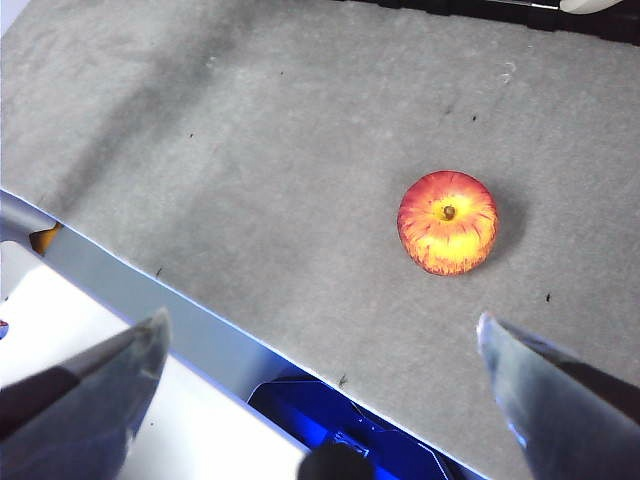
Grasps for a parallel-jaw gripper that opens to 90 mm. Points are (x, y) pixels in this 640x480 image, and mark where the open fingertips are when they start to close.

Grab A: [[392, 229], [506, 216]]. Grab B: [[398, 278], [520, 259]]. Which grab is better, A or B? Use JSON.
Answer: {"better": "A", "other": "slips"}

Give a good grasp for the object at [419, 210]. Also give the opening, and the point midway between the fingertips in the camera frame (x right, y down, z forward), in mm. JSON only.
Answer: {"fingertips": [[389, 244], [511, 214]], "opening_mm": 89, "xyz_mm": [88, -6, 330]}

